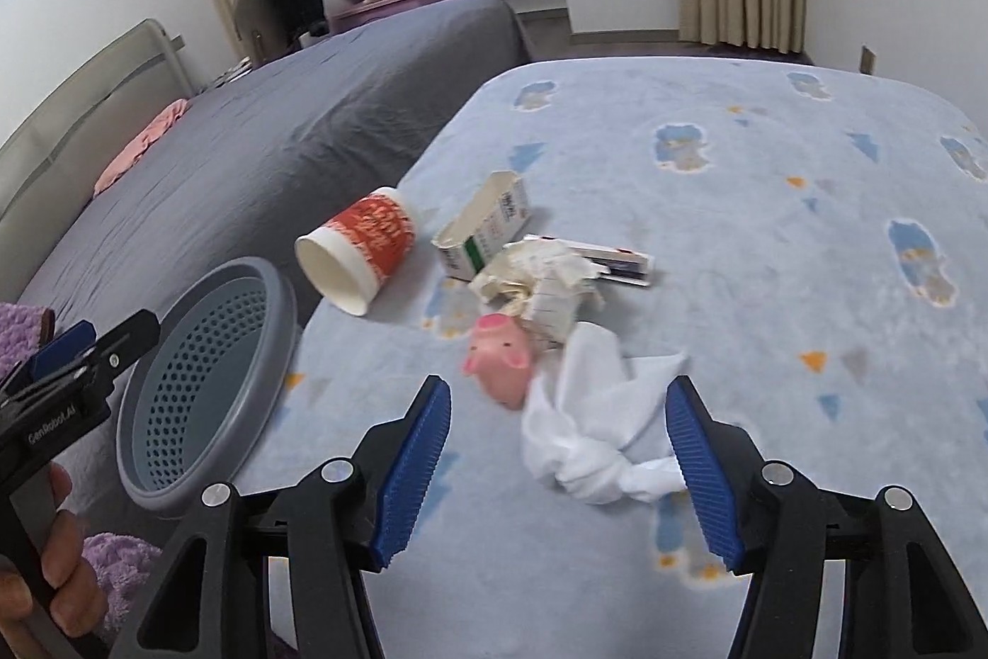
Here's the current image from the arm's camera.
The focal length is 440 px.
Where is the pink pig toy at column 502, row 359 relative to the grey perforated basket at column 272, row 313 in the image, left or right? right
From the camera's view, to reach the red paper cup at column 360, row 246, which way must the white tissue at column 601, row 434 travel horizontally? left
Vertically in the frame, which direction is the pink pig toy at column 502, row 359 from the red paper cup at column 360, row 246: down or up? down
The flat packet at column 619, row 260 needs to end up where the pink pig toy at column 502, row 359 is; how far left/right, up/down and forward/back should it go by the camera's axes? 6.5 cm left / 5.2 cm down / 5.6 cm back
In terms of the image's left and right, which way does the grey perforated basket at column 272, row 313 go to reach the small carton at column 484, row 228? right
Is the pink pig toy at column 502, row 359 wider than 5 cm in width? no
